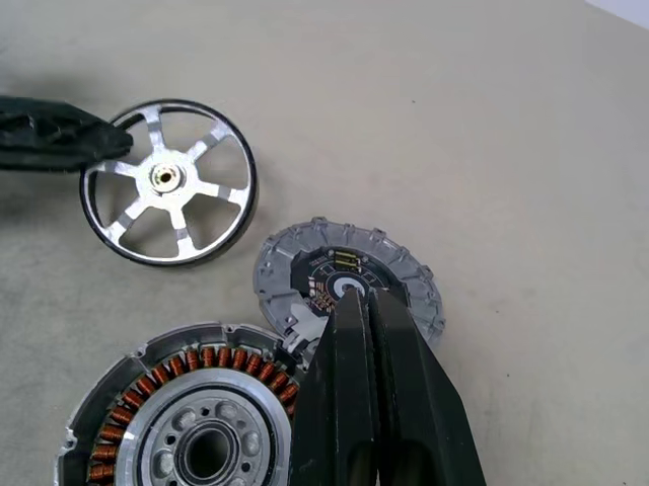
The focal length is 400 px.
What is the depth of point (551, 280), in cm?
23.2
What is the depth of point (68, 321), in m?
0.18
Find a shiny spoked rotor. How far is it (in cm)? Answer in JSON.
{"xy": [167, 181], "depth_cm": 20.2}
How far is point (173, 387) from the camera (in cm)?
14.3
